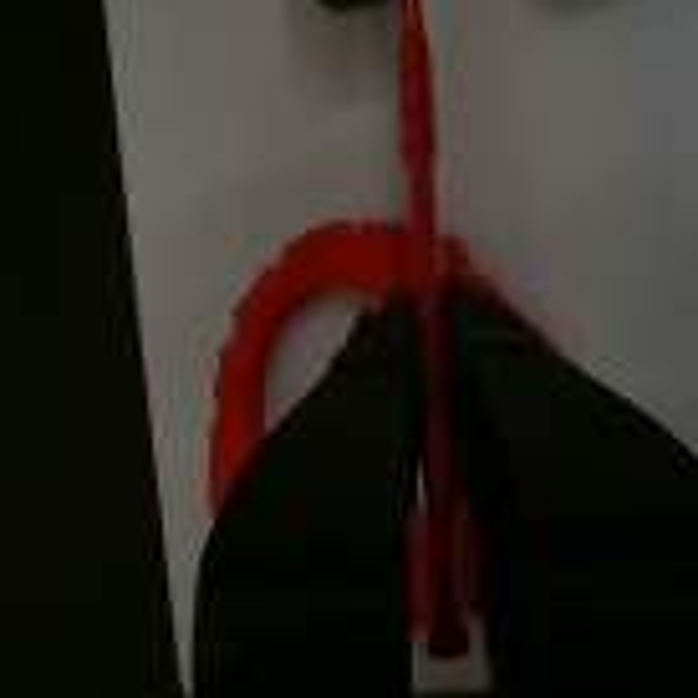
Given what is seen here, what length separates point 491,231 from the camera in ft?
0.659

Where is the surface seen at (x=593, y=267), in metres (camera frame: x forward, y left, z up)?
(0.192, -0.060, 0.015)

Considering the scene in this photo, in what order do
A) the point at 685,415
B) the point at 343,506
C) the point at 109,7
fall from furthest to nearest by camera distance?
the point at 109,7 → the point at 685,415 → the point at 343,506

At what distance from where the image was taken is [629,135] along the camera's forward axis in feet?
0.616

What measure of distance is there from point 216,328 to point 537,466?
15.7cm

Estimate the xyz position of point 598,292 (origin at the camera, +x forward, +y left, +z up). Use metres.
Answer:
(0.192, -0.061, 0.010)

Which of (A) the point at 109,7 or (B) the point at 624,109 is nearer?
(B) the point at 624,109

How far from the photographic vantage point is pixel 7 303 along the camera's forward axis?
0.261 metres

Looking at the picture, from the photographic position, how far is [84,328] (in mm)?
250

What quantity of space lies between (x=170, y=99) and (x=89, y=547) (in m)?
0.104

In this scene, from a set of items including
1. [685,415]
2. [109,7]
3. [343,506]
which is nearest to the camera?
[343,506]

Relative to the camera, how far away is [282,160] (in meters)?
0.222

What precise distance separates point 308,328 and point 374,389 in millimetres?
115

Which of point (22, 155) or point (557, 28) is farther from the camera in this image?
point (22, 155)

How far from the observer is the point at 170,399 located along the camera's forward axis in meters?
0.238

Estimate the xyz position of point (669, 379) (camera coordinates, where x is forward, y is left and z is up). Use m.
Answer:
(0.187, -0.076, -0.005)

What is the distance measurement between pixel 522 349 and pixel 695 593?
4.2cm

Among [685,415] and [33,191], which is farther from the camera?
[33,191]

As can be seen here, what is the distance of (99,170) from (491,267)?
0.124 metres

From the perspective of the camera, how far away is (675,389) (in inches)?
7.36

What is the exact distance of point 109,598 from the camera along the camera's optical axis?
0.819 feet

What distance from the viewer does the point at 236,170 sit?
0.746ft

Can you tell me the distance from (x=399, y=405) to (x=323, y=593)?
0.030 m
